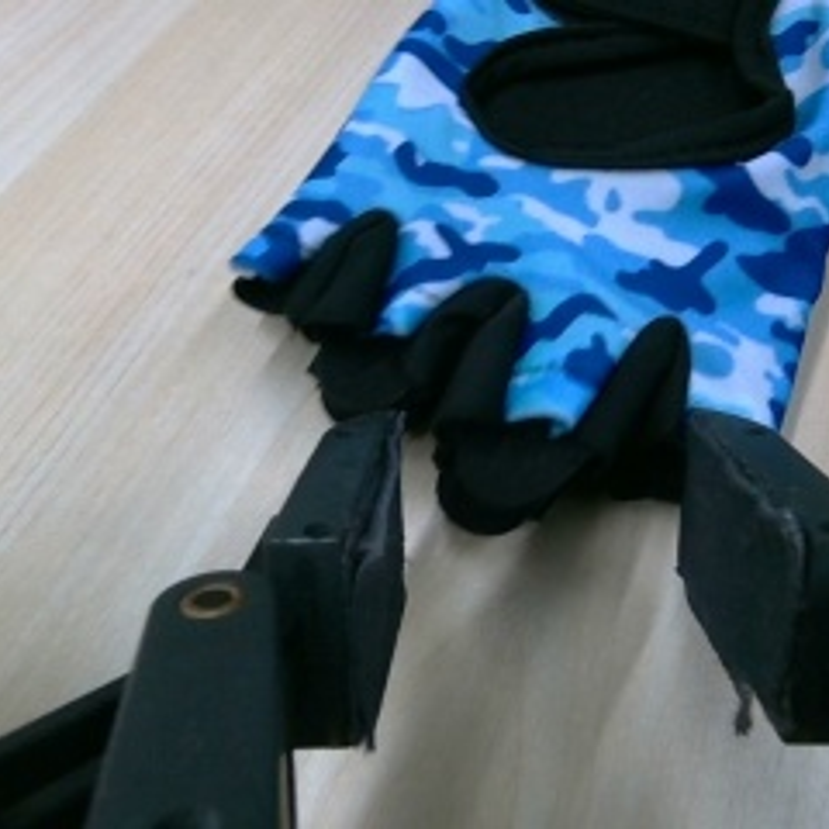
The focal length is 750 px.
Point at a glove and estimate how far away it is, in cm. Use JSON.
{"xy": [540, 253], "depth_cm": 11.4}
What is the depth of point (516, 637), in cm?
11.6
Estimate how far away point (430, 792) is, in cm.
10.6
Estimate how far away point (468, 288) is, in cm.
11.0
